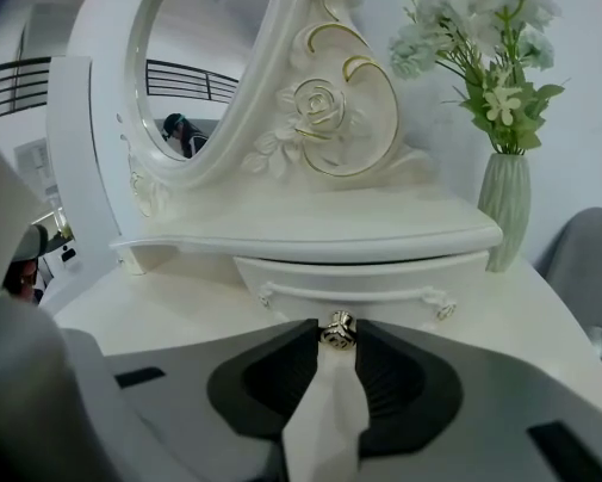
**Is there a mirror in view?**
Yes, there is.

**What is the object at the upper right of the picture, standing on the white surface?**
It is a pale green vase holding flowers.

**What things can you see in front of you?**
A white dressing table, a mirror, a drawer with a knob, a vase of flowers, a grey chair back and your gripper.

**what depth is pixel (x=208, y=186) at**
The z-distance from the camera to pixel (x=208, y=186) is 297 mm.

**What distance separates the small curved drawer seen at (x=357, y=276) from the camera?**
Seen from the camera, the small curved drawer seen at (x=357, y=276) lies at a depth of 100 mm.

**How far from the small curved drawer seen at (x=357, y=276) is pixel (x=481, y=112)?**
As the crow flies, pixel (x=481, y=112) to the small curved drawer seen at (x=357, y=276) is 167 mm.

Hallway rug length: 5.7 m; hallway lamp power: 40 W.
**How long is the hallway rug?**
5.7 m

